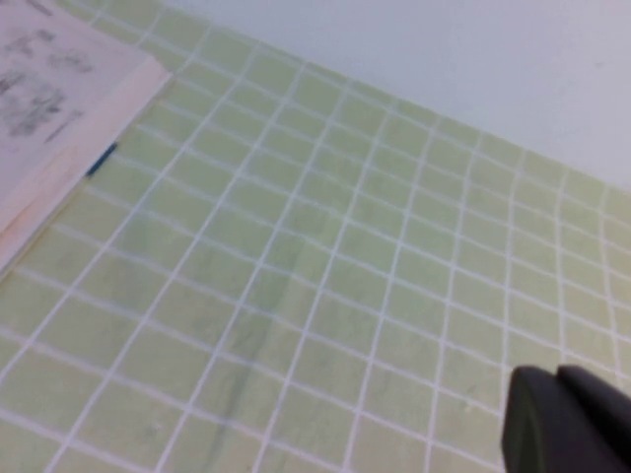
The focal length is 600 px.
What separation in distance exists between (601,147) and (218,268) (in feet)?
1.372

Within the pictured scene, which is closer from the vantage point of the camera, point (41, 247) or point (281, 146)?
point (41, 247)

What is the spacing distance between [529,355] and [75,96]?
1.313ft

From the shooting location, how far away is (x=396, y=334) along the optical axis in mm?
427

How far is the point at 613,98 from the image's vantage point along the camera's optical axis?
566 mm

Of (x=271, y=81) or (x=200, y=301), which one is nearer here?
(x=200, y=301)

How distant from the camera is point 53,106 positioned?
451 millimetres

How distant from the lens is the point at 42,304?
0.360 meters

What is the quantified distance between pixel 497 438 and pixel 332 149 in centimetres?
27.8

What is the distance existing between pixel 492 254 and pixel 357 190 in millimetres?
129

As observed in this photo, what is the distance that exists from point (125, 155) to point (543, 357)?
1.159 ft

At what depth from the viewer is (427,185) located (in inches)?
21.64

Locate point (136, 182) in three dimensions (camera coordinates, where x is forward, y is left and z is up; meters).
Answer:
(0.445, 0.131, 0.049)

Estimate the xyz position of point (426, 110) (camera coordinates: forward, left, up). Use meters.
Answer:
(0.610, -0.114, 0.141)

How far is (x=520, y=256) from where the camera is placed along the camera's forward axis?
525 mm

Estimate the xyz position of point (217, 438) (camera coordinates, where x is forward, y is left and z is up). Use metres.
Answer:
(0.340, 0.055, -0.107)

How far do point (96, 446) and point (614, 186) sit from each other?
1.823 feet

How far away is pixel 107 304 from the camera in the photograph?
14.70 inches

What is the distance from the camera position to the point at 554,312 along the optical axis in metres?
0.492

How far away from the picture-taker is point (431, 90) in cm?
60.0
